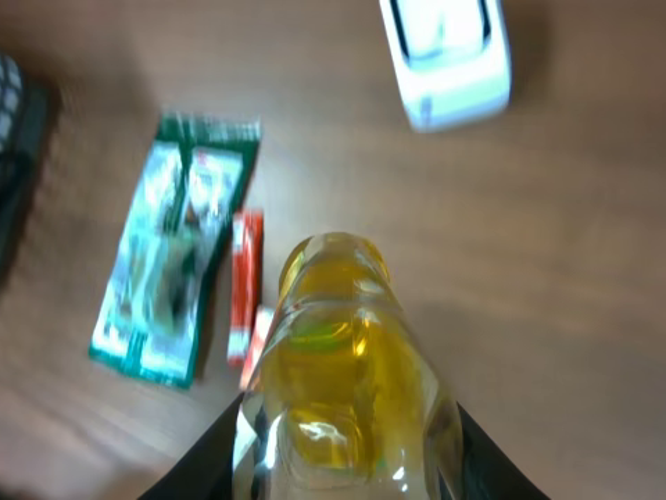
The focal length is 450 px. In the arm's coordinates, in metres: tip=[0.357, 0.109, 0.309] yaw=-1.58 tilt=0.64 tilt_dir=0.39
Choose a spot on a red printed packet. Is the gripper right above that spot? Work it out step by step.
Red printed packet: pixel (247, 220)
Spot straight below the gripper: (452, 342)
Gap right in the picture ≈ -0.207 m
Gap up in the picture ≈ 0.122 m
Picture right, in the arm's axes = (cos(yaw), sin(yaw)) = (cos(-1.58), sin(-1.58)) = (-0.009, -1.000)
Picture up, in the arm's axes = (-sin(yaw), cos(yaw)) = (1.000, -0.009)
Move = gap right × picture right + gap up × picture up = -0.207 × (-0.009, -1.000) + 0.122 × (1.000, -0.009) = (0.124, 0.206) m
Goal = tip + move = (0.357, 0.109) + (0.124, 0.206) = (0.481, 0.315) m
Length of the move = √(0.124² + 0.206²) = 0.240 m
Lined up (within 0.02 m)? 0.240 ≥ 0.02, so no
